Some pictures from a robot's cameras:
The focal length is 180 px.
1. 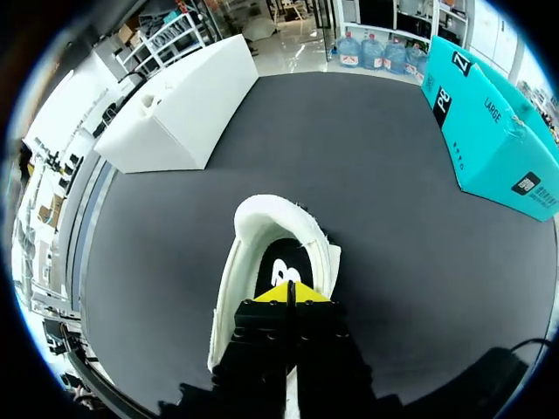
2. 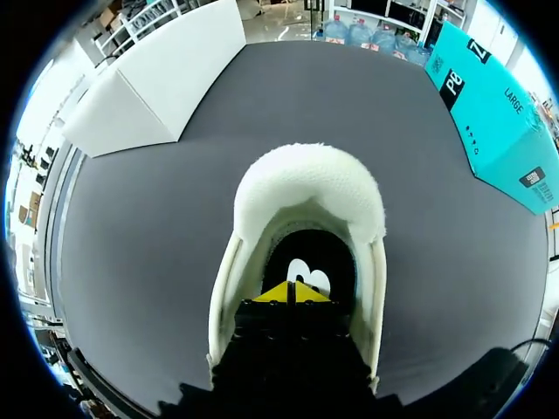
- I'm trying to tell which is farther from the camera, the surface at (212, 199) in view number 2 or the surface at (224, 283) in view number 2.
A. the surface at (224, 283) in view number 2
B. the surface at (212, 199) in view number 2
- B.
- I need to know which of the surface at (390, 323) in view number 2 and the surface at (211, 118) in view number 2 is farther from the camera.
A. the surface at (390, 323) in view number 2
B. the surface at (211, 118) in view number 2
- B.
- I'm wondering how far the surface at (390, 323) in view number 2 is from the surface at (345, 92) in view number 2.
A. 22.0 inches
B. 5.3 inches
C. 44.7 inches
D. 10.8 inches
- D.
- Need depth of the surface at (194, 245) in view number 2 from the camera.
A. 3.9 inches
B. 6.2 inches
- B.
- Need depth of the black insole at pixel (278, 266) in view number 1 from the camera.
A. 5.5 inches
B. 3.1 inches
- A.
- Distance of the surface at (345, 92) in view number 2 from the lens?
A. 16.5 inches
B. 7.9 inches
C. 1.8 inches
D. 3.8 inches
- B.
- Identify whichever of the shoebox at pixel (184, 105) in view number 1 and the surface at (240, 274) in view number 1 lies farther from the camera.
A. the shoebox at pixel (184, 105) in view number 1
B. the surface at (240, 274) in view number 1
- A.
